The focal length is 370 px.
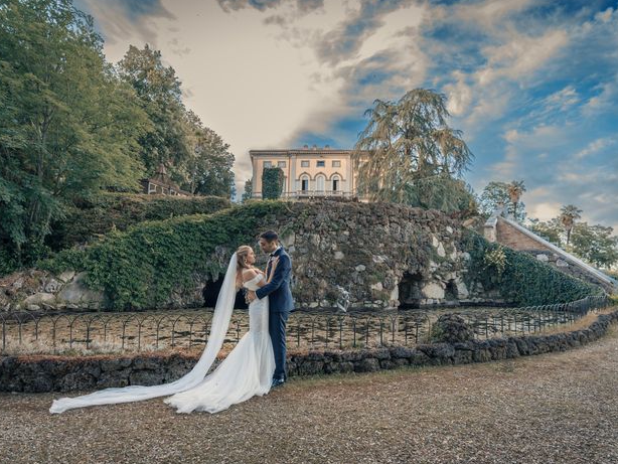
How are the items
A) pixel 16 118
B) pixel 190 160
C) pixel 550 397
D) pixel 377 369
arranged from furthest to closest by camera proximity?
1. pixel 190 160
2. pixel 16 118
3. pixel 377 369
4. pixel 550 397

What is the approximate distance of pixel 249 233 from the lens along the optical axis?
48.2 ft

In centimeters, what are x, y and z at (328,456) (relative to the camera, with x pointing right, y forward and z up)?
(17, 324, -200)

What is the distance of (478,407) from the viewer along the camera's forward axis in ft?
14.4

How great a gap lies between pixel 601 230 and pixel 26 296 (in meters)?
58.1

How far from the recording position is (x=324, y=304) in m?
13.7

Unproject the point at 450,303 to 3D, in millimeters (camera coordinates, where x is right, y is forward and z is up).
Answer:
(6177, 15950, -3122)

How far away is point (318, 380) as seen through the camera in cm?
534

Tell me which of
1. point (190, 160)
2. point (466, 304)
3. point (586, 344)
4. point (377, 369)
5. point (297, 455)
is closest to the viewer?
point (297, 455)

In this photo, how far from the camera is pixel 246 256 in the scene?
5526 millimetres

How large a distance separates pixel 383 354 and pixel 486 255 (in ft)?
41.0

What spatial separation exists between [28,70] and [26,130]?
2055 millimetres

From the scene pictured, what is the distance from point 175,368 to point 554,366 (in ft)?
20.3

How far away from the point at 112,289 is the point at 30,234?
374 cm

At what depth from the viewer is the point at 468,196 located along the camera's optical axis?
24.4 meters

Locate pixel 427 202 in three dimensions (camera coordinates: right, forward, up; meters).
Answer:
(7.34, 22.69, 1.81)

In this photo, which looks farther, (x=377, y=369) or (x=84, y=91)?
(x=84, y=91)

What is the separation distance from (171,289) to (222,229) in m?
2.95

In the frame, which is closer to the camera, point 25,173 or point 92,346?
point 92,346

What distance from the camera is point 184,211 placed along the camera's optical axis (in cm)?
1711

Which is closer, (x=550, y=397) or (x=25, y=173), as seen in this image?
(x=550, y=397)

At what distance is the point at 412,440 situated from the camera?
3.54 meters

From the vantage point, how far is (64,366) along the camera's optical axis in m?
5.02
